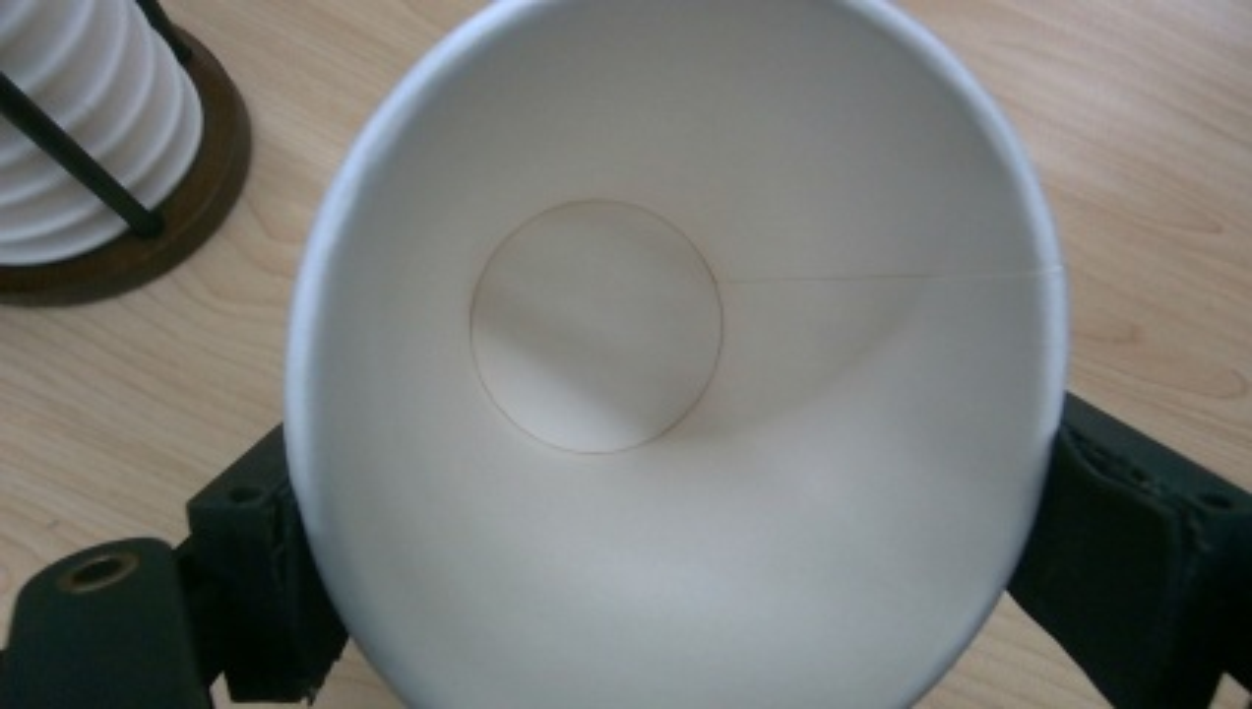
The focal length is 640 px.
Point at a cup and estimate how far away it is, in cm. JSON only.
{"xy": [662, 367], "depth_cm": 12.6}
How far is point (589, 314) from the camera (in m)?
0.123
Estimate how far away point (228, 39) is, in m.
0.228
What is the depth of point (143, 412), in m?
0.185
